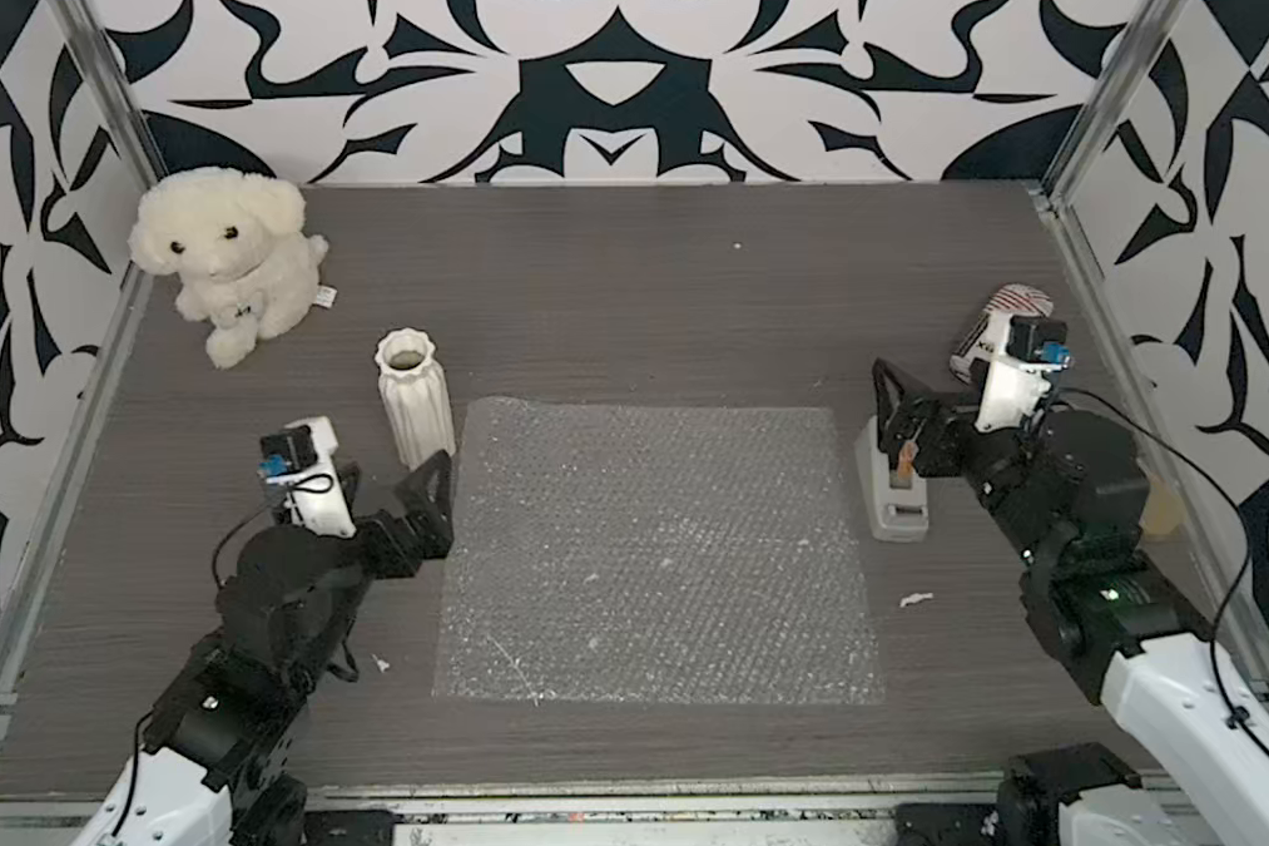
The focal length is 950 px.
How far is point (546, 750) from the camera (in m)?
0.815
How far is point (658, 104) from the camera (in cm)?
117.2
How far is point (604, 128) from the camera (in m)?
1.205
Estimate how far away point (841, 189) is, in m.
1.267
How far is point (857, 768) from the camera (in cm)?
80.6
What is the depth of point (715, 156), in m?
1.244
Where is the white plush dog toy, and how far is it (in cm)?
(238, 251), 94.9 cm
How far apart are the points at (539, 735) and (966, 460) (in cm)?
42.9
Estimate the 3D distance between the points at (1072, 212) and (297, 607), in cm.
112.2
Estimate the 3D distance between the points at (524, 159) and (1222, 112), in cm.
78.1
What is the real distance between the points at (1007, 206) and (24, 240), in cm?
117.1
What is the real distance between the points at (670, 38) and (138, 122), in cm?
66.3
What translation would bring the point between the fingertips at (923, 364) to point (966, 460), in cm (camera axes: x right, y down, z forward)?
-0.3, 6.5, -9.5
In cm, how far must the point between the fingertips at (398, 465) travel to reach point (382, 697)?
21.5
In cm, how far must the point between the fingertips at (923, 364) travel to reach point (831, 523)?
21.5
